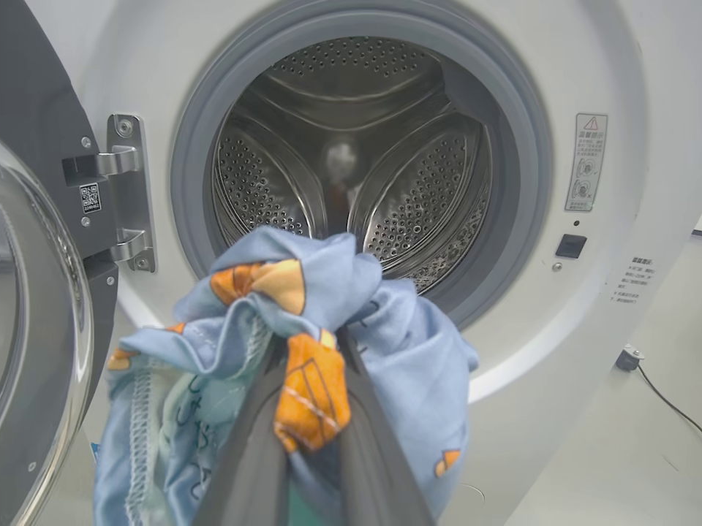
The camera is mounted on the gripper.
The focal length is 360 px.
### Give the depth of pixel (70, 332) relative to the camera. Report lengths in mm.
161 millimetres.

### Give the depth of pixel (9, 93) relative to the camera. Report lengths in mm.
170 millimetres.

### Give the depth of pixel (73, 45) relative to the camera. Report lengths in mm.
232 millimetres.

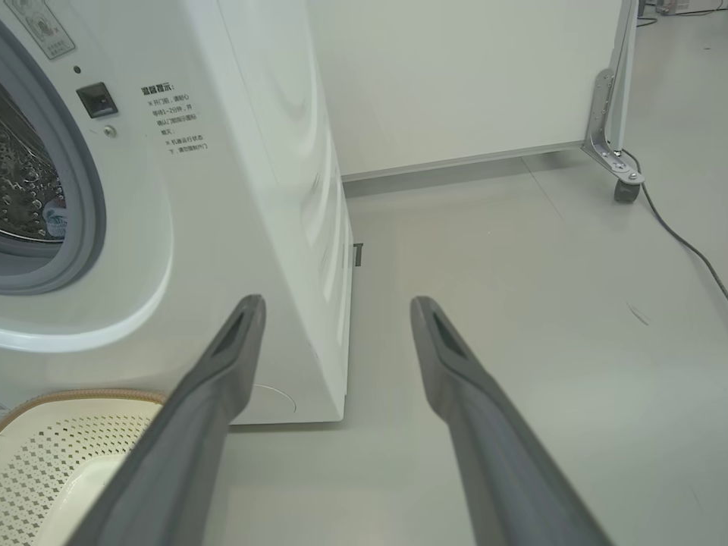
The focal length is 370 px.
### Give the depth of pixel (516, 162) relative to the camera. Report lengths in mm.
1099 millimetres.

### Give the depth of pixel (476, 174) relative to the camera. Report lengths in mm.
1088 millimetres.

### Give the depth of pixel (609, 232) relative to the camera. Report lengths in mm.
799 millimetres.

